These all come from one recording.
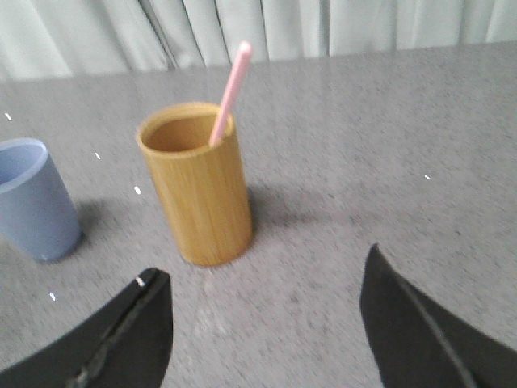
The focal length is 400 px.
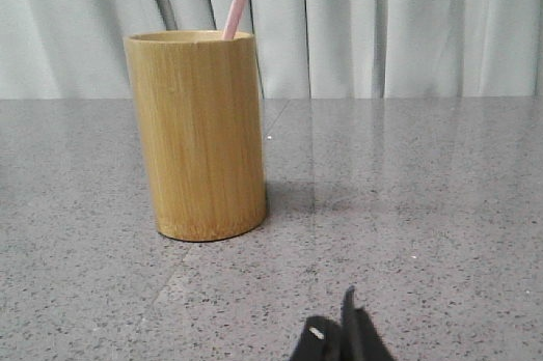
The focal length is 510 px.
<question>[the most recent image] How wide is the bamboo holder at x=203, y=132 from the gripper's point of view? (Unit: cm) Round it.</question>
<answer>Something like 8 cm.</answer>
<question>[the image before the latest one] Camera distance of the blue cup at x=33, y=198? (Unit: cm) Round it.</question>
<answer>Roughly 36 cm.</answer>
